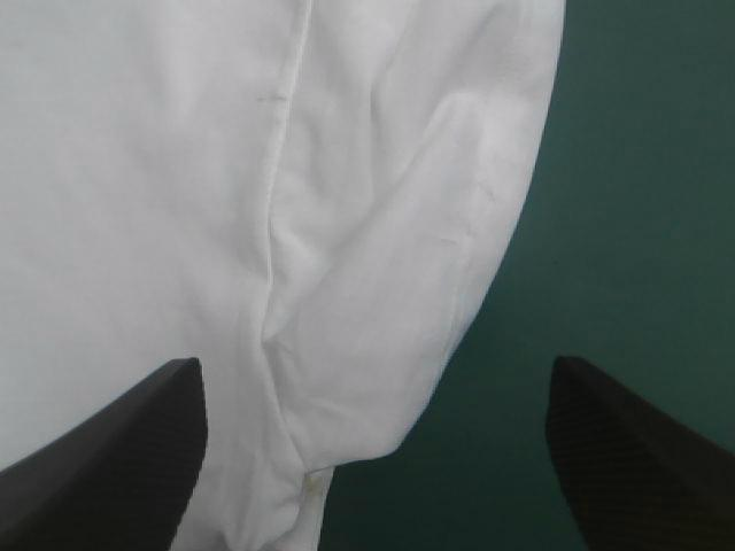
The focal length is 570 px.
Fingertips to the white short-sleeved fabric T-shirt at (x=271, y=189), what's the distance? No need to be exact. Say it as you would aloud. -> eleven centimetres
